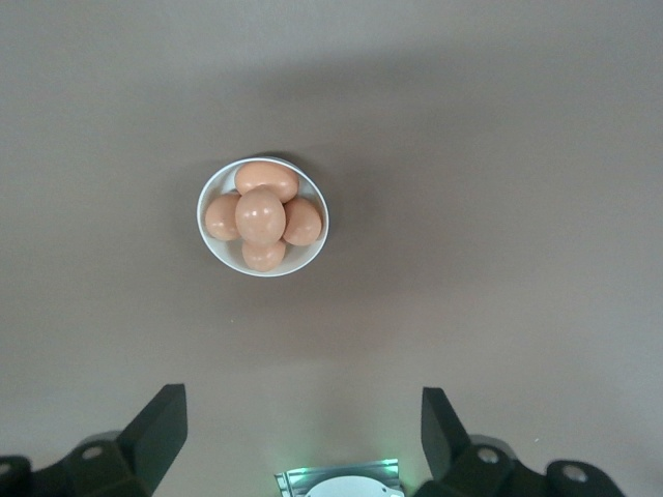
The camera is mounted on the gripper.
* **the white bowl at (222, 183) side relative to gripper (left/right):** left
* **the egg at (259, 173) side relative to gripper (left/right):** left
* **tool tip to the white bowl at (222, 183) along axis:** 22.4 cm
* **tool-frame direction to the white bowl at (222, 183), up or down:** up
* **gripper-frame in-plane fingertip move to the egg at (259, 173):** left 5.2 cm, up 10.4 cm
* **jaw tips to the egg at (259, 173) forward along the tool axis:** 19.8 cm
